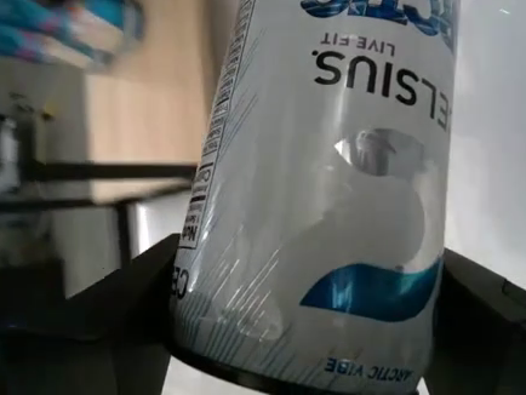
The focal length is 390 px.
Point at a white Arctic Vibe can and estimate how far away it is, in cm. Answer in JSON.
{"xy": [308, 261], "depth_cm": 5.9}
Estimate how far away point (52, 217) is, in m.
2.847
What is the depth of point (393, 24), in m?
0.065
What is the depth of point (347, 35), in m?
0.065
